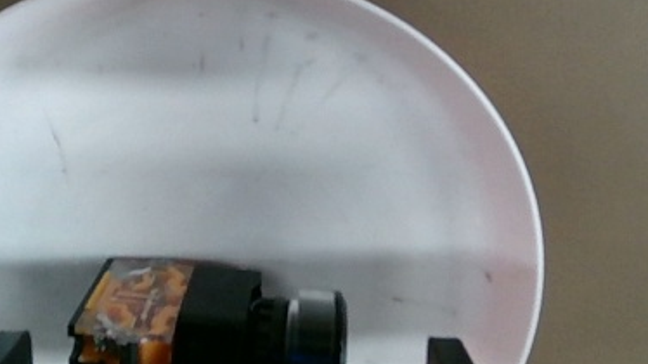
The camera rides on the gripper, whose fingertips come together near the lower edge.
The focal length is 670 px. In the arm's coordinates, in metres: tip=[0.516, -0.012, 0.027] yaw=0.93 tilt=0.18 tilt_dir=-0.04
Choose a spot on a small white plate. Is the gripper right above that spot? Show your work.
Small white plate: at (227, 113)
Where the gripper would land: (235, 353)
Error right in the image ≈ 0.001 m
Error up in the image ≈ 0.053 m
Image right, in the arm's axes = (cos(yaw), sin(yaw)) = (cos(0.93), sin(0.93)) = (0.598, 0.802)
Image up, in the arm's axes = (-sin(yaw), cos(yaw)) = (-0.802, 0.598)
Move = error right × image right + error up × image up = 0.001 × (0.598, 0.802) + 0.053 × (-0.802, 0.598) = (-0.042, 0.032) m
New position = tip + move = (0.516, -0.012) + (-0.042, 0.032) = (0.474, 0.020) m
Distance to move = √((-0.042)² + 0.032²) = 0.053 m
Lined up (within 0.02 m)? 0.053 ≥ 0.02, so no
